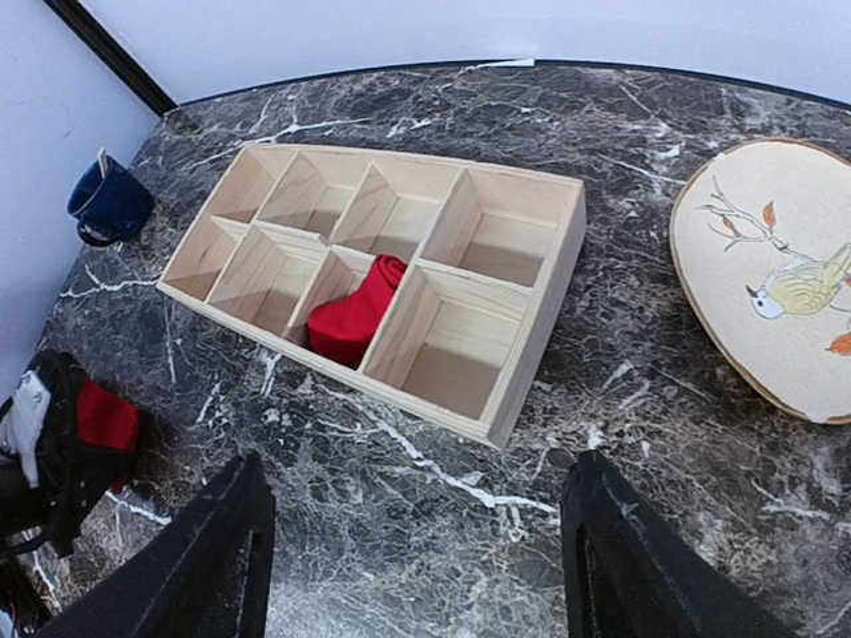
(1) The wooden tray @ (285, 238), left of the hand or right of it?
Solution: left
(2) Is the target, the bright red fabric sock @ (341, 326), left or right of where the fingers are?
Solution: left
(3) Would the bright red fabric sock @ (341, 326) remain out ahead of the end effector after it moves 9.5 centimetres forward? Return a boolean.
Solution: true
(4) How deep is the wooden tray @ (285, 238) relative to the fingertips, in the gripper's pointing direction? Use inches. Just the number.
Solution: 10.2
